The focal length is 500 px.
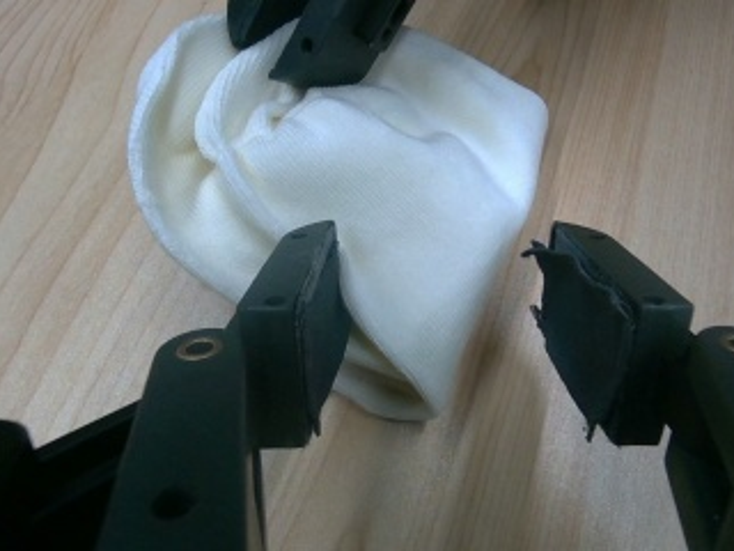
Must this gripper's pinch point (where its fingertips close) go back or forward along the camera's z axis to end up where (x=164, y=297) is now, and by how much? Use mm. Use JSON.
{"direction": "forward", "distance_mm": 19}

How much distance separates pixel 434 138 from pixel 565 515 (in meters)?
0.082

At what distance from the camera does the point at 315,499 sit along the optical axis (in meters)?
0.103

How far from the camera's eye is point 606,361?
0.243ft

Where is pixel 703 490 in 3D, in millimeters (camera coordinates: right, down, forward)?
(44, 28, 61)

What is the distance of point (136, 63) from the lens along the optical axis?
16.4 cm

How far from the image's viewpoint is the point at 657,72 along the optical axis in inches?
5.95

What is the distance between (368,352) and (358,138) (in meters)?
0.041

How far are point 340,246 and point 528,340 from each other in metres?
0.052

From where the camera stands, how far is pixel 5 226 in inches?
5.45

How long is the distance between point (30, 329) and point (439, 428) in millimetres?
99

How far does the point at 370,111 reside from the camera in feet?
0.343

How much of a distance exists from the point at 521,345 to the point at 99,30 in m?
0.168

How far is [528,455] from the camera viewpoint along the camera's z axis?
103mm

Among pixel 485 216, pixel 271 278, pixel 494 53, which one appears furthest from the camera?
pixel 494 53

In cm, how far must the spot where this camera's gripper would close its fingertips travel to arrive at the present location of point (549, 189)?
4.9

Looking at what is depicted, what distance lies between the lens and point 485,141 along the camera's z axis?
110 millimetres

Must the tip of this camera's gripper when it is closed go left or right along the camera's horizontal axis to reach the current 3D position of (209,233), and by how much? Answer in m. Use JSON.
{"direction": "left", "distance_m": 0.043}

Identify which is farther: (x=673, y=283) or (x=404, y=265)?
(x=673, y=283)

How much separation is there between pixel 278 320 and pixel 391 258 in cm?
3.1

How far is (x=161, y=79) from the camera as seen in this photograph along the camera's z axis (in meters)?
0.096

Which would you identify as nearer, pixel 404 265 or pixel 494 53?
pixel 404 265

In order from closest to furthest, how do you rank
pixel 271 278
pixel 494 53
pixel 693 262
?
1. pixel 271 278
2. pixel 693 262
3. pixel 494 53

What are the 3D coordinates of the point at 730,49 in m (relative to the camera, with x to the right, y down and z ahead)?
(0.120, -0.075, 0.154)

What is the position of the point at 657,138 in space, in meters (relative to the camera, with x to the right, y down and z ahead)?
(0.085, -0.040, 0.139)

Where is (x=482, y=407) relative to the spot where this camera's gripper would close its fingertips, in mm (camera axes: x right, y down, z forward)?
(12, 34, 2)

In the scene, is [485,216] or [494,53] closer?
[485,216]
